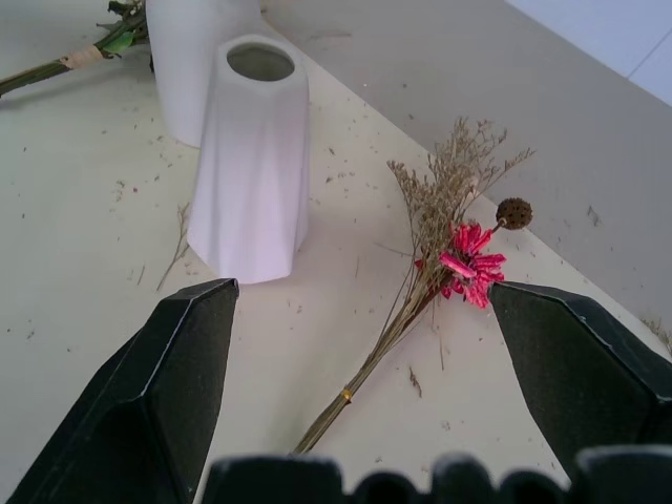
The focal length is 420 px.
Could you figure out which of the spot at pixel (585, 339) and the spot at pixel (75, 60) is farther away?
The spot at pixel (75, 60).
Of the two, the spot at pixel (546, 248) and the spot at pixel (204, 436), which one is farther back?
The spot at pixel (546, 248).
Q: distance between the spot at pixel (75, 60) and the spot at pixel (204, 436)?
About 0.365 meters.
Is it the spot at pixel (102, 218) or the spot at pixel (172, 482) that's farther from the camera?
The spot at pixel (102, 218).
